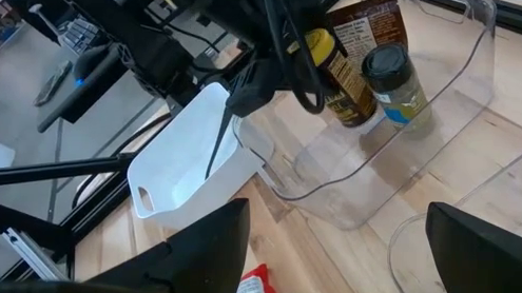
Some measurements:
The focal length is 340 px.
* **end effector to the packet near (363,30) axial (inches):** 12
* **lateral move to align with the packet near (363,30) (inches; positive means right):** 2
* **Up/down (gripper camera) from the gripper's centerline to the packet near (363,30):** up
